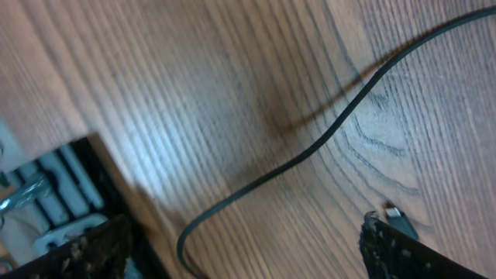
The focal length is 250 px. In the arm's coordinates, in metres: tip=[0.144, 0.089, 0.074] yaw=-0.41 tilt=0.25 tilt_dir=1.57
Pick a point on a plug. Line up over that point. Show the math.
Plug: at (395, 213)
Going straight down, the gripper lands at: (259, 160)
Error right in the image ≈ 0.094 m
Error up in the image ≈ -0.032 m
Image right, in the arm's axes = (cos(yaw), sin(yaw)) = (cos(-0.41), sin(-0.41)) = (0.917, -0.399)
Image up, in the arm's axes = (-sin(yaw), cos(yaw)) = (0.399, 0.917)
Move = error right · image right + error up · image up = 0.094 · (0.917, -0.399) + (-0.032) · (0.399, 0.917) = (0.073, -0.067) m
Goal = tip + move = (0.144, 0.089) + (0.073, -0.067) = (0.217, 0.022) m
Distance to move = √(0.073² + (-0.067)²) = 0.099 m
Lined up before the move (within 0.02 m)? 0.099 ≥ 0.02, so no
